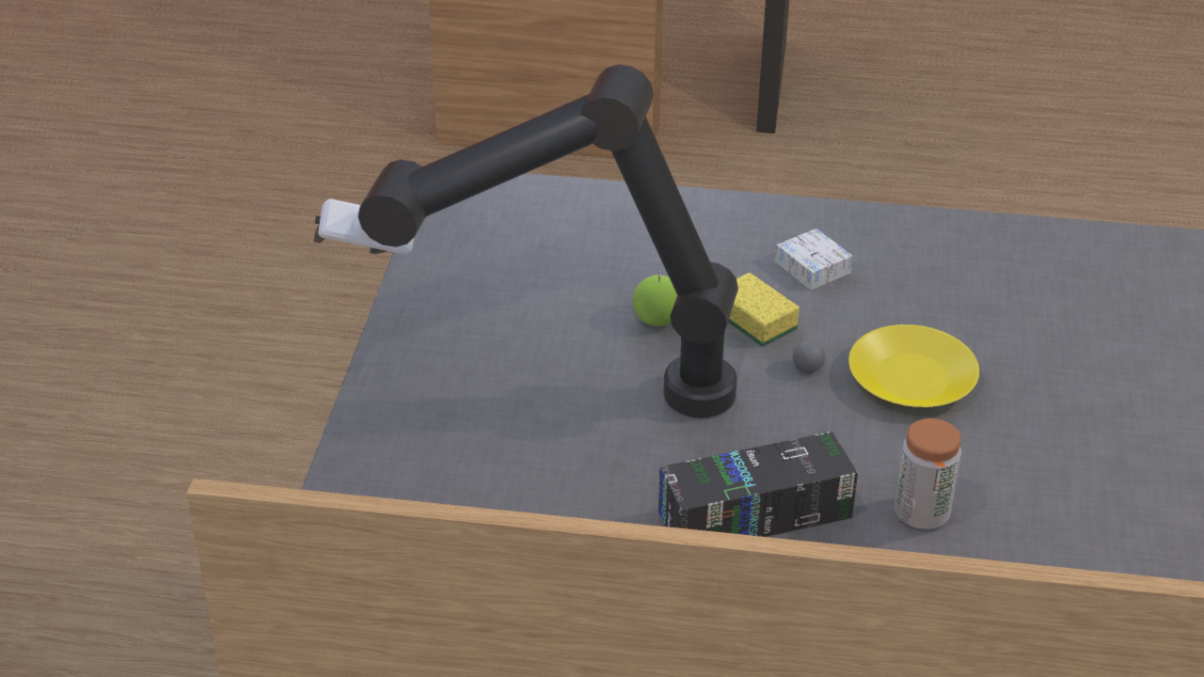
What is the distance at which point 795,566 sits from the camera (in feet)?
5.440

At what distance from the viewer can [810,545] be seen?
65.35 inches

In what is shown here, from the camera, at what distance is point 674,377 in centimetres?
217.8

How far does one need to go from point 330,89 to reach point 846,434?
2.515 meters

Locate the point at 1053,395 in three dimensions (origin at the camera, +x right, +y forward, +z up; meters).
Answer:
(0.541, 2.212, -0.068)

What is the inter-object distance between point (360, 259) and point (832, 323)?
1.734 meters

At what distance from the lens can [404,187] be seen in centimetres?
195.1

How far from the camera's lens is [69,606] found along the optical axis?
3.079 metres

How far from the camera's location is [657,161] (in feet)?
6.569

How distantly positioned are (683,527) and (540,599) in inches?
11.15

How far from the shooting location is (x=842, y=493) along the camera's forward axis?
79.28 inches

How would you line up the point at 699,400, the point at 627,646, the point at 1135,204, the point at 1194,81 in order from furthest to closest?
the point at 1194,81
the point at 1135,204
the point at 699,400
the point at 627,646

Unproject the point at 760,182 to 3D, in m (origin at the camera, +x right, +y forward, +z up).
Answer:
(0.351, 4.085, 0.345)

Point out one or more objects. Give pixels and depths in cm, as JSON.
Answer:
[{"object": "sponge", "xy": [762, 311], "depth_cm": 227.7}, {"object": "plate", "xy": [913, 366], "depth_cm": 224.6}]

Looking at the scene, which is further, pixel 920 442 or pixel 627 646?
pixel 920 442

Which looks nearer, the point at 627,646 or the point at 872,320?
the point at 627,646

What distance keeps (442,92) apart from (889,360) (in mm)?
2068

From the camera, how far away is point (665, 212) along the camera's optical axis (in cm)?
202.6
